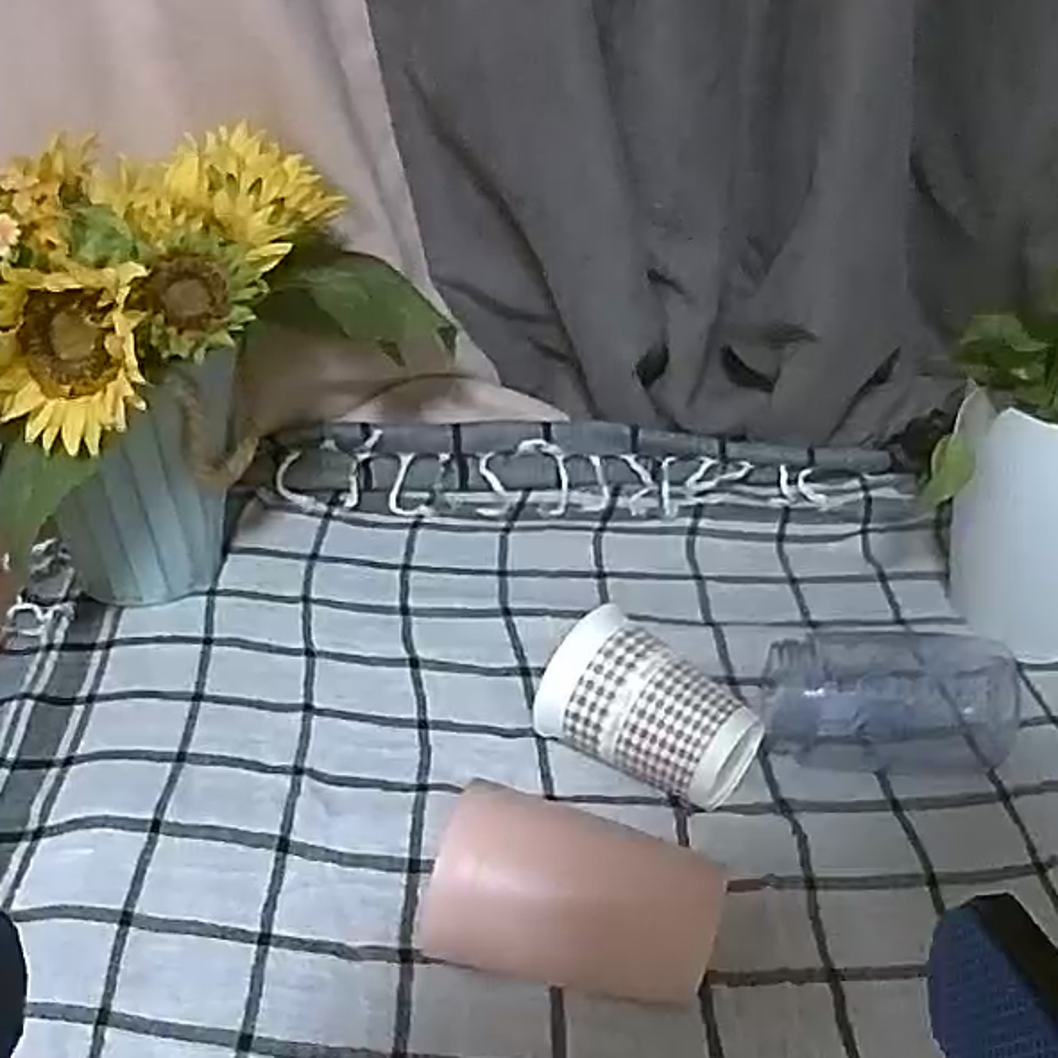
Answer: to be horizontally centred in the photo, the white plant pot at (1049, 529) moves left.
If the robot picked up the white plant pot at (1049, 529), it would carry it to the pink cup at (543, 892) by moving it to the left in the frame.
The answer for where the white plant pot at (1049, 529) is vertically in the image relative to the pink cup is up.
